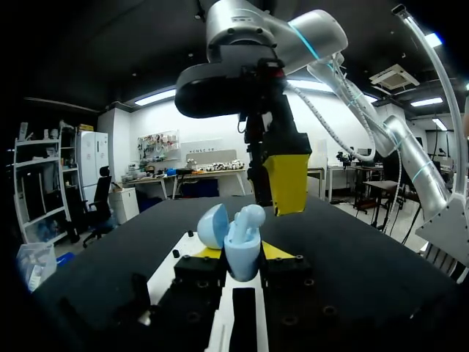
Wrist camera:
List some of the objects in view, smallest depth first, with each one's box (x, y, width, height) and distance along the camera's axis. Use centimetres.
1. white cabinet: [108, 188, 31, 36]; 201.1 cm
2. white workbench: [307, 167, 19, 33]; 227.7 cm
3. white workbench: [122, 169, 124, 30]; 261.2 cm

